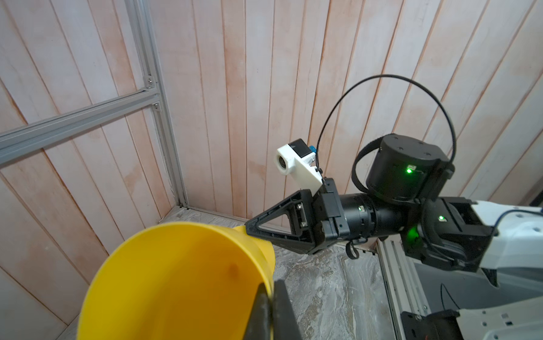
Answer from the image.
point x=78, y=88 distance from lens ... 412 mm.
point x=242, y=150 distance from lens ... 630 mm.
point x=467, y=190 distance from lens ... 553 mm.
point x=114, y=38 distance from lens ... 460 mm.
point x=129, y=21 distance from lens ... 484 mm.
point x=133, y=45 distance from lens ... 502 mm.
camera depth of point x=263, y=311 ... 74 mm.
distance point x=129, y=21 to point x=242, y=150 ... 389 mm.
